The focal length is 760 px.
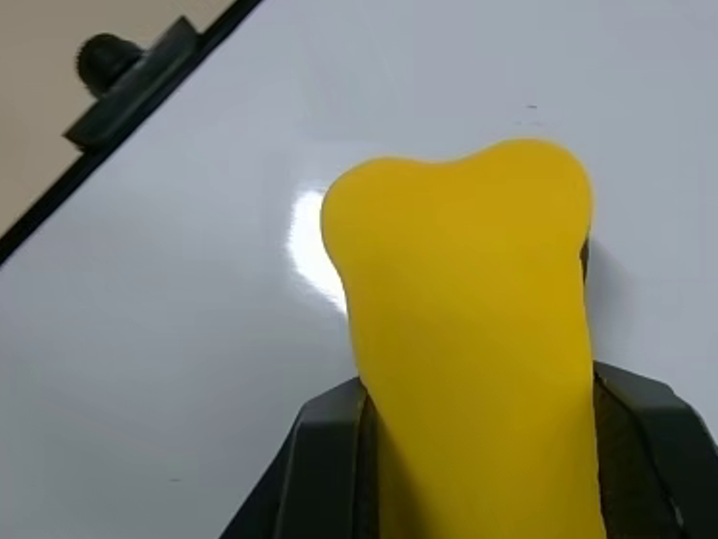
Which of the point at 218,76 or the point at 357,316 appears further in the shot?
the point at 218,76

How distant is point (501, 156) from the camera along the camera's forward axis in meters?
0.10

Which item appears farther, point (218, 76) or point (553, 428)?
point (218, 76)

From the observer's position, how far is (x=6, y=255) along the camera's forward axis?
0.457 feet

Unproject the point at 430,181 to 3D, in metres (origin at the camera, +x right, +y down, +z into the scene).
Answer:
(0.009, -0.011, 0.100)

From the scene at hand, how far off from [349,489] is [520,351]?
3.1 centimetres

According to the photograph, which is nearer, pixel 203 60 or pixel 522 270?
pixel 522 270

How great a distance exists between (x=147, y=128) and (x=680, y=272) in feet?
0.31

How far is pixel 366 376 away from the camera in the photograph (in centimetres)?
9.3

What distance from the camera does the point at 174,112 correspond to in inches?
5.60

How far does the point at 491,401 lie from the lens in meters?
0.09

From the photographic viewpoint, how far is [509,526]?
0.09m

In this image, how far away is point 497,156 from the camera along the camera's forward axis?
10.3 centimetres

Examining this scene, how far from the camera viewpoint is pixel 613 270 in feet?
0.38

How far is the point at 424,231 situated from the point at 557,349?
2.2 centimetres

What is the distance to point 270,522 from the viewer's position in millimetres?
69

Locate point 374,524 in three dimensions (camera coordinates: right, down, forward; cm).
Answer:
(0.2, 2.9, 8.3)

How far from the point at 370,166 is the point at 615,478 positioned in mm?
50

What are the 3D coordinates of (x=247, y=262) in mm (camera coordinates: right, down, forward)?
(-18, -1, 127)

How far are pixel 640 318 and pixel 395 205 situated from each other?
42 millimetres
